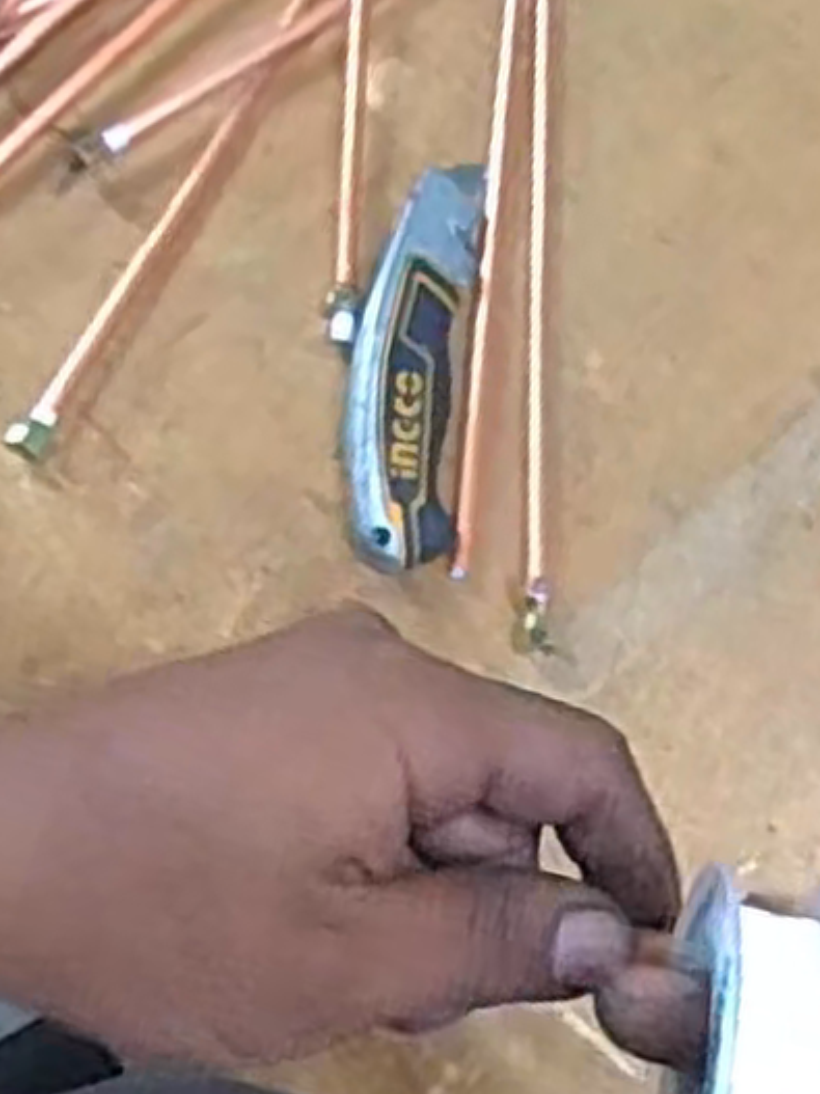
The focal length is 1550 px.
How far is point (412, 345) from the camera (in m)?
0.590
